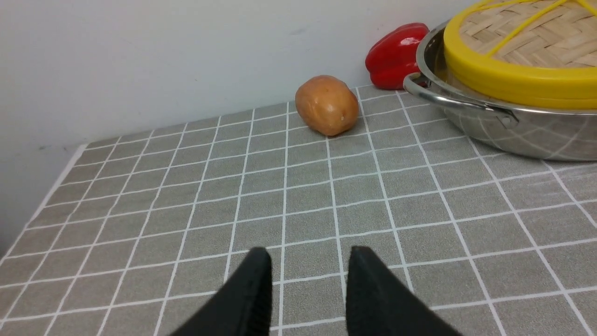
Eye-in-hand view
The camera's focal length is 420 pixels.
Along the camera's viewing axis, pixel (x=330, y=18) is 51.4 centimeters out.
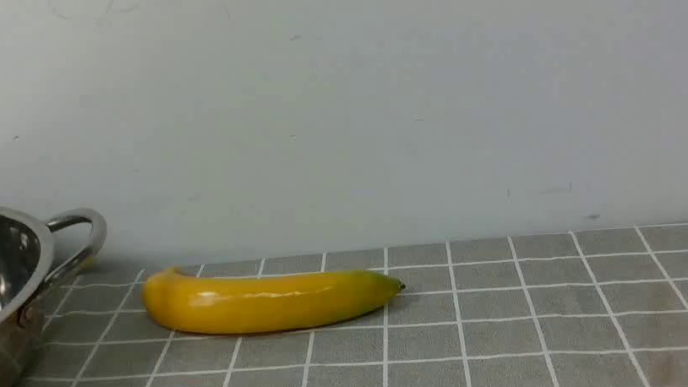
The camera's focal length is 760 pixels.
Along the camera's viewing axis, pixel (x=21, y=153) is 56.2 centimeters out.
